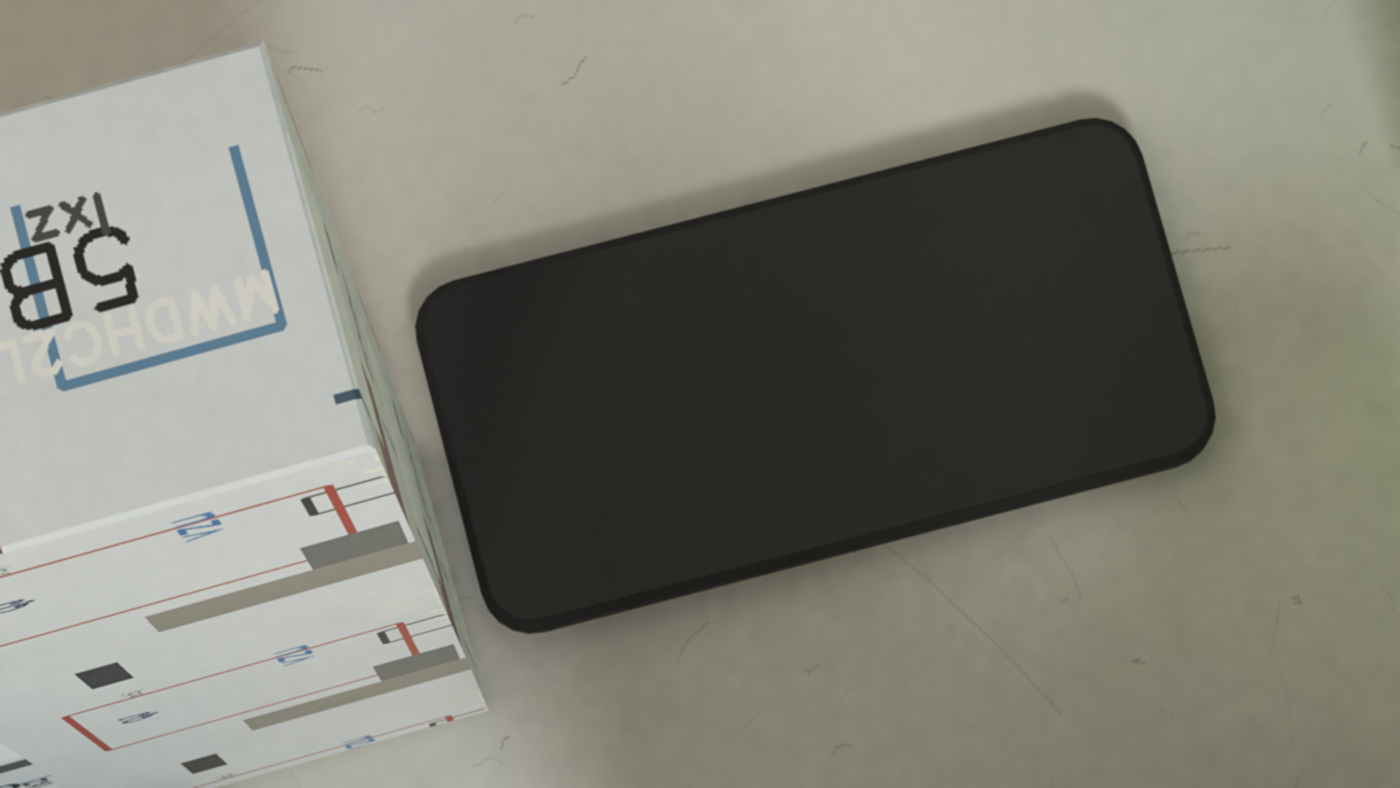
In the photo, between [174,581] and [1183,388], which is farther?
[1183,388]

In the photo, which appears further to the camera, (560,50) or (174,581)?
(560,50)

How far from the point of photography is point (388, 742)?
88.2 cm

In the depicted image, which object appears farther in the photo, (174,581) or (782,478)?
(782,478)

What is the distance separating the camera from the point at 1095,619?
0.89 m

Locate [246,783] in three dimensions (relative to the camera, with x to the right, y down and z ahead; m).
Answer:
(-0.090, 0.078, 0.881)

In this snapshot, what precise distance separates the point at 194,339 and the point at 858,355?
324 millimetres

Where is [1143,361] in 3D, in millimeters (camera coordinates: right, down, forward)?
(89, -7, 888)

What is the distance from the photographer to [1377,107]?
906mm

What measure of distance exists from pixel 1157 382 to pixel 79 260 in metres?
0.35

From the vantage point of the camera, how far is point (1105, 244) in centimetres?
89.2

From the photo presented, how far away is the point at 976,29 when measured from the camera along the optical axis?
90.9 cm

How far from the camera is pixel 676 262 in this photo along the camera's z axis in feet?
2.92

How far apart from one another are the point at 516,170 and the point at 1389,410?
0.604ft

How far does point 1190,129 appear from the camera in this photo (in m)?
0.91

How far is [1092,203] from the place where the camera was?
0.89 m

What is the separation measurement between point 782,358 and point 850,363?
0.01m

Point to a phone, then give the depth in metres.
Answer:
(813, 375), 0.887 metres
